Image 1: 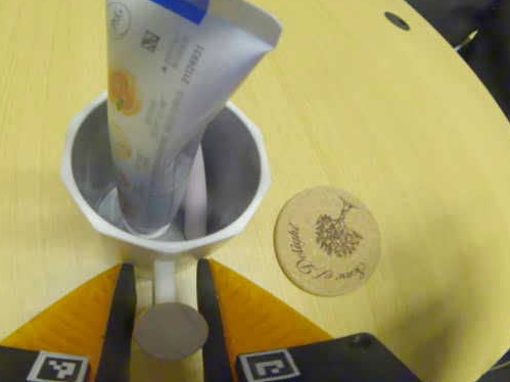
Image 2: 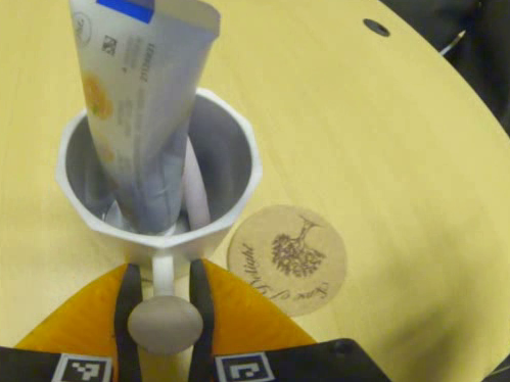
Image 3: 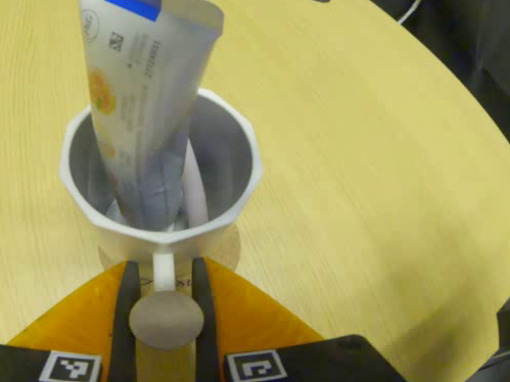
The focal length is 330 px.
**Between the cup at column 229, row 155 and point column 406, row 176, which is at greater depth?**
point column 406, row 176

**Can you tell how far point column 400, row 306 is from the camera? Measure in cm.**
~24.7 centimeters

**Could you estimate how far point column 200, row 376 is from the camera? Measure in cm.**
~7.7 centimeters

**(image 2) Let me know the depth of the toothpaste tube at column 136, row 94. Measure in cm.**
~7.4 centimeters

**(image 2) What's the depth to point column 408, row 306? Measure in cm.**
~25.7 centimeters

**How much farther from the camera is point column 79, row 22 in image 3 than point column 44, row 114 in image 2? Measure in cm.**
5.6 centimeters

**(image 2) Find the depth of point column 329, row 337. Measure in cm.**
~22.3 centimeters

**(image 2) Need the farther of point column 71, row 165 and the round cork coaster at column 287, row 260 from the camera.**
the round cork coaster at column 287, row 260

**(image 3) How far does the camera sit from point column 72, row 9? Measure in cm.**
~29.2 centimeters

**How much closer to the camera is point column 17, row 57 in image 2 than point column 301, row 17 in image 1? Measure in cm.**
13.6 centimeters

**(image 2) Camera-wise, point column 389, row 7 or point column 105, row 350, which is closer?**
point column 105, row 350

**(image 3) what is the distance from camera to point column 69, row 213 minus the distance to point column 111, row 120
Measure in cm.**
~10.7 centimeters

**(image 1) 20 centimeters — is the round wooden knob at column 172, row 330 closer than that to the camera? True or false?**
true

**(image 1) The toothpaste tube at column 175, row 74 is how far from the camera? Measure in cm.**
~8.3 centimeters

